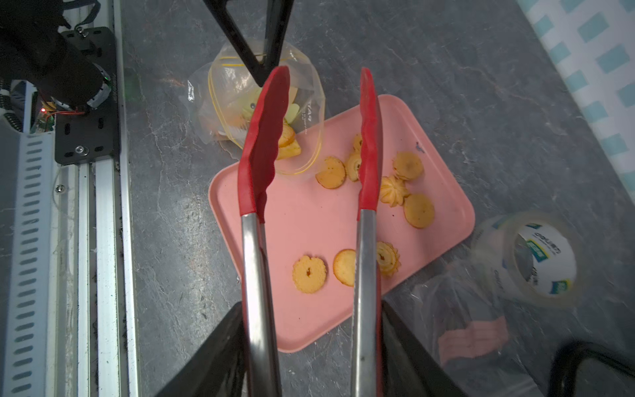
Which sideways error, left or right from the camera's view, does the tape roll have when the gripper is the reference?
right
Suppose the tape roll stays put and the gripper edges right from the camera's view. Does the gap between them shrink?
yes
